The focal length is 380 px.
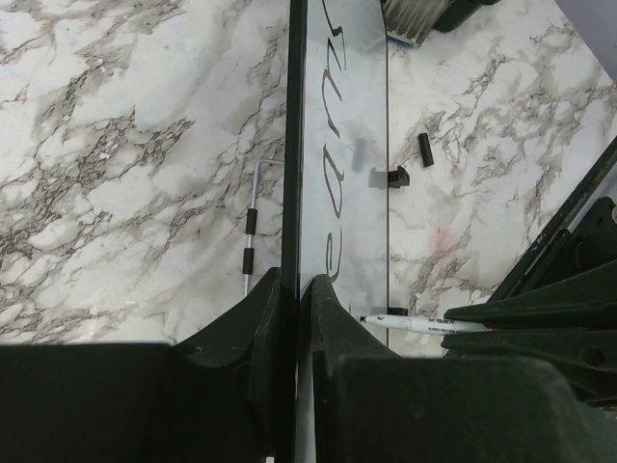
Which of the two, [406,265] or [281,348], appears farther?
[406,265]

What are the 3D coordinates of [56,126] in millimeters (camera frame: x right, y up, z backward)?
(-235, 101, -344)

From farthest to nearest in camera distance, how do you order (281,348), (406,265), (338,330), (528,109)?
(528,109)
(406,265)
(281,348)
(338,330)

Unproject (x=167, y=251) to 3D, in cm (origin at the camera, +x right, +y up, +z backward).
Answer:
(-13.7, -1.4, -35.9)

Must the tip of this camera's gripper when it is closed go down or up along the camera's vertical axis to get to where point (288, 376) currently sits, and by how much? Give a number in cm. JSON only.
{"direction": "down", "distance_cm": 2.5}

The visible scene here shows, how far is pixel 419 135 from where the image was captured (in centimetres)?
45.7

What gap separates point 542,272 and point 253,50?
17.83 inches

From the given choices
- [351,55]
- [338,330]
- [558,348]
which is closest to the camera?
[338,330]

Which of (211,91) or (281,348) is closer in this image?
(281,348)

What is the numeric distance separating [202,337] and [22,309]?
0.327 m

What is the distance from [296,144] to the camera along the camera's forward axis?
132mm

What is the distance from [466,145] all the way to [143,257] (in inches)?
15.86

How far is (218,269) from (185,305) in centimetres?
4.5

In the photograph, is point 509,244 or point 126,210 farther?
point 509,244

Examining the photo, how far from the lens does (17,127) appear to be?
335mm

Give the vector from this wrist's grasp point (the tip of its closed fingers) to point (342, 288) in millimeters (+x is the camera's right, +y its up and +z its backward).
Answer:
(23, -9, -51)

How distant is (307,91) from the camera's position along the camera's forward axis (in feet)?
0.461

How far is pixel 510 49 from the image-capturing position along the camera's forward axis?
0.526m

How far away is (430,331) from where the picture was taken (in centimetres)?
23.0

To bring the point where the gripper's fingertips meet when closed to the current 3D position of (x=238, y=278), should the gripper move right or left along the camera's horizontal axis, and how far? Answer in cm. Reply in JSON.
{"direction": "left", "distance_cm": 6.6}

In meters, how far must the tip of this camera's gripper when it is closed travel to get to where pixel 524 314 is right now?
0.132

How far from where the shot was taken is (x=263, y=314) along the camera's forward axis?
0.099 m

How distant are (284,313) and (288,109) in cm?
7.1

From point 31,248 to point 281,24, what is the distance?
342 mm

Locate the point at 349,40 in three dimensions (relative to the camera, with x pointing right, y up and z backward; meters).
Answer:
(0.023, 0.118, -0.228)

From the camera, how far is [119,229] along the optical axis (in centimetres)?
34.9

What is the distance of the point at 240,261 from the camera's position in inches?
14.92
